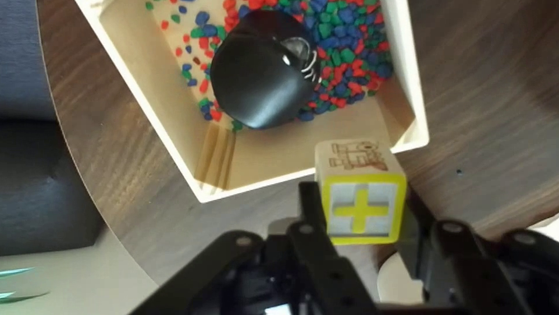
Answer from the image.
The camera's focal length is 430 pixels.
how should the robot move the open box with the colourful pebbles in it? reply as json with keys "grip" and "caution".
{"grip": "hold it by the side walls", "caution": "keep it level and move slowly so the loose pebbles don't spill"}
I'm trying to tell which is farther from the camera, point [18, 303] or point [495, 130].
point [18, 303]
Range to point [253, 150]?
approx. 26.3 cm
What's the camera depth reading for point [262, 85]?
approx. 20.0 cm
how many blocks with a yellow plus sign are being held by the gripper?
just one
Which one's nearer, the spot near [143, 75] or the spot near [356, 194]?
the spot near [356, 194]
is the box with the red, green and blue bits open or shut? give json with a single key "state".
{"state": "open"}
